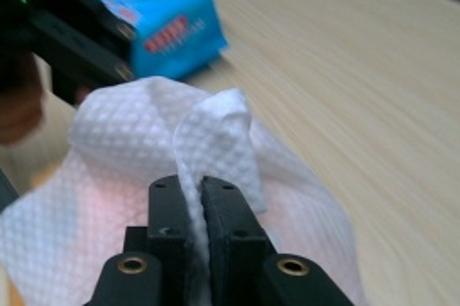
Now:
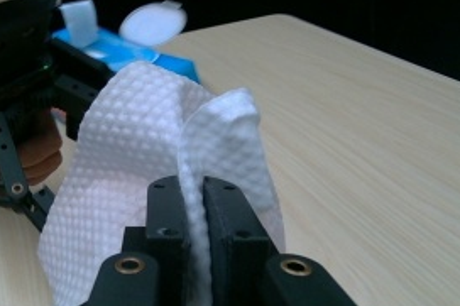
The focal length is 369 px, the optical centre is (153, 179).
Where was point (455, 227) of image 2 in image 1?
out of view
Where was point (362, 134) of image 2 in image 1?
[401, 83]
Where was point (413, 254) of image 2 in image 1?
[454, 219]
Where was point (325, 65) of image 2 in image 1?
[362, 5]
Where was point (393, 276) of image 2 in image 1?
[429, 243]
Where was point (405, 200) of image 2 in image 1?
[447, 158]
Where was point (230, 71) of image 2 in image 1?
[253, 10]
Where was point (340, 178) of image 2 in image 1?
[373, 131]
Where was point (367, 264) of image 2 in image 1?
[400, 229]
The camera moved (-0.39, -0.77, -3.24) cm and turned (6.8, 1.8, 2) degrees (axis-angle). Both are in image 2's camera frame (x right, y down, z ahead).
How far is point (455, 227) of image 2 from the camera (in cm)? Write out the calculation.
Same point in image 1: out of view, so can't triangulate
Depth ≈ 28.3 cm
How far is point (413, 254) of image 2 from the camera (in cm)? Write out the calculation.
Same point in image 1: (454, 219)
Lens distortion: small
Corrected for the turn = (454, 219) rotated by (-6.8, -1.8, -2) degrees = (442, 252)
Disparity in x = 442 - 413 = 29 px
Pixels from centre = 442 - 153 = 289 px
Depth = (focal length × move right - pixels from centre × move ahead) / disparity = (369 × (-0.39) - 289 × (-3.24)) / 29 = (-143.91 - (-936.36)) / 29 = 792.45 / 29 = 27.3 cm
